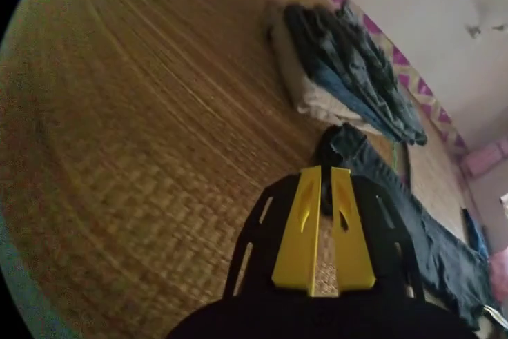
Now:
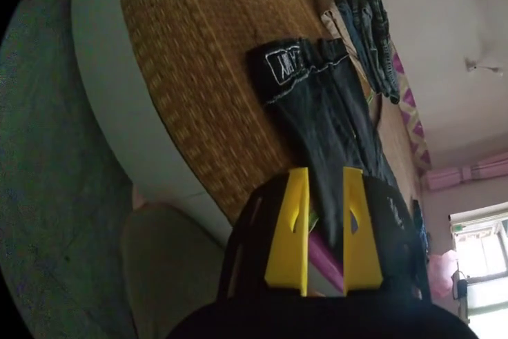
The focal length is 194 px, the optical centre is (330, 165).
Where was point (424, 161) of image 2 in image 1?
[459, 147]
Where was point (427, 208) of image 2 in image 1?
[476, 197]
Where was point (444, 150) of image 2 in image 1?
[476, 129]
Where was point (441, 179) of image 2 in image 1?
[482, 161]
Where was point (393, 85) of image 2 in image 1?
[416, 129]
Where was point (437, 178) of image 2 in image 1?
[478, 161]
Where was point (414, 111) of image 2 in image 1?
[433, 100]
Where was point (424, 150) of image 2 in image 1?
[455, 136]
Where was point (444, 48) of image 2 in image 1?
[442, 23]
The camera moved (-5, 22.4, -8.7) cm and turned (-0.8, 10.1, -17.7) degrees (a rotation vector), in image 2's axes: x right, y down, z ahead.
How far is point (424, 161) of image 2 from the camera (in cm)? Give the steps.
In image 1: (459, 147)
Lens distortion: too large to triangulate
Estimated depth ≈ 238.7 cm
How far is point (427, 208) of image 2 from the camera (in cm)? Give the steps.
In image 1: (476, 197)
Lens distortion: too large to triangulate
Estimated depth ≈ 203.8 cm
